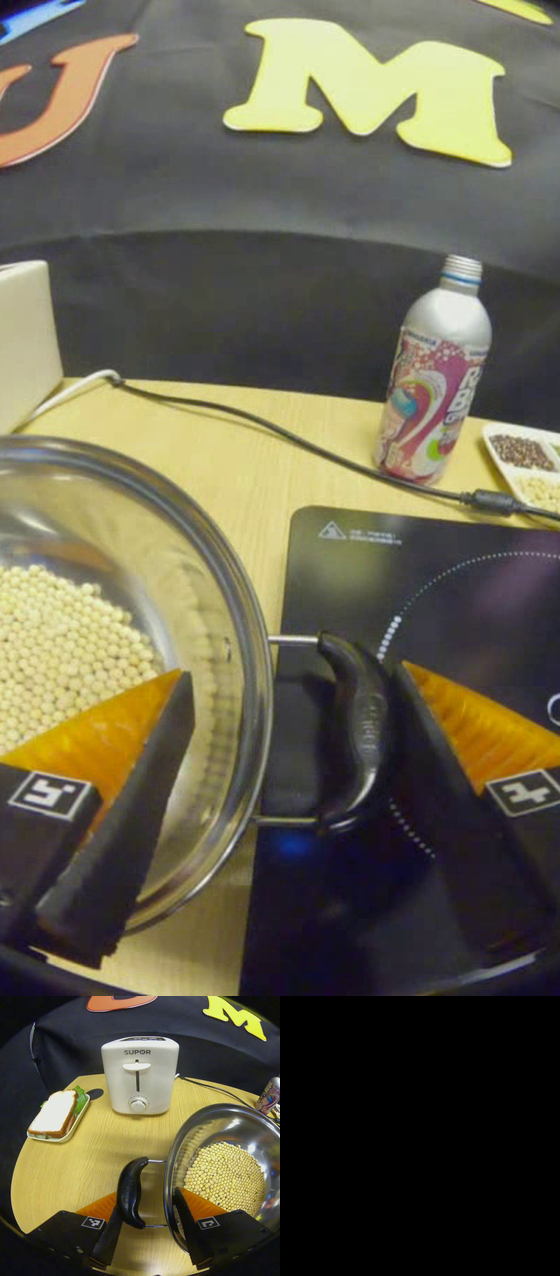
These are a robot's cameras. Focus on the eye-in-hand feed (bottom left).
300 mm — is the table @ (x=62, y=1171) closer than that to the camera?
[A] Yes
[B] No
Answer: A
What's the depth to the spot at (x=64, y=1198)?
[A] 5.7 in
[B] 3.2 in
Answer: A
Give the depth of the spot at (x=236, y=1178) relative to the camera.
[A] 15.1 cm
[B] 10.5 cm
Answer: A
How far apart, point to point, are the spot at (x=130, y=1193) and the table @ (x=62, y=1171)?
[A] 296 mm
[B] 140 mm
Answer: B
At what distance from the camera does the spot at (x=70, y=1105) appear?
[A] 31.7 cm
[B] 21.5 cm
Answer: B
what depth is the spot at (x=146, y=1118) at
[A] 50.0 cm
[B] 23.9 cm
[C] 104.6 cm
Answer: B
